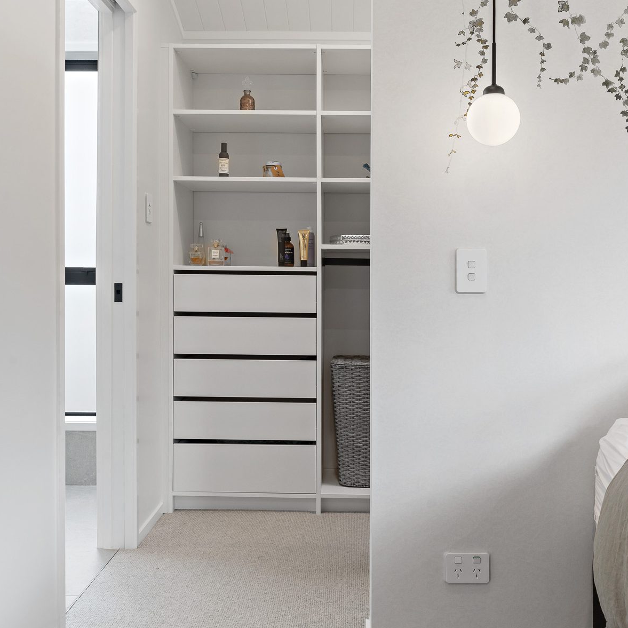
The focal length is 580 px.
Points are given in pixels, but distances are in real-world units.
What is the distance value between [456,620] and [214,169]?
2.32m

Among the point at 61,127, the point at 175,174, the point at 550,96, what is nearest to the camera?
the point at 550,96

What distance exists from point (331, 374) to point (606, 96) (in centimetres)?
188

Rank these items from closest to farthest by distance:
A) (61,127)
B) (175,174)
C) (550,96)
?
(550,96)
(61,127)
(175,174)

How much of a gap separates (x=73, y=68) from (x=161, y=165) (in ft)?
3.03

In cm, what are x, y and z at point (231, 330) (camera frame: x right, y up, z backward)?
(-38, -7, -269)

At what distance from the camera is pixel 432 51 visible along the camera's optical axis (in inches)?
56.9

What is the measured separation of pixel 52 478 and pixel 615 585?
143cm

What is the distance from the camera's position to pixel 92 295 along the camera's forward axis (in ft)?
10.2

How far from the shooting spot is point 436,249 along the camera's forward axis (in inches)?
58.5

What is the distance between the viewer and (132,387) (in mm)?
2300

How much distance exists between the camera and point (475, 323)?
1.49 meters

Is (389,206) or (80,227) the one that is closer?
(389,206)

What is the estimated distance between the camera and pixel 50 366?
1.68m

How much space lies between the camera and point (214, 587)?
2.05 meters

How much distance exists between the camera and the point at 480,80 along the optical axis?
1445 millimetres

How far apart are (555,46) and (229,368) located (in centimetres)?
185

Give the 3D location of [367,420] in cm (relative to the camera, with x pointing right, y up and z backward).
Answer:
(25, -49, -271)

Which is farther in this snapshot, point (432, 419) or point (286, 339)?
point (286, 339)

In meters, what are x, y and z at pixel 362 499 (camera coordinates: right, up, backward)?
(0.22, -0.85, -2.72)

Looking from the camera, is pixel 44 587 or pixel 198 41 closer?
pixel 44 587

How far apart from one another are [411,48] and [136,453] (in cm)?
177

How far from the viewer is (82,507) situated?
276cm
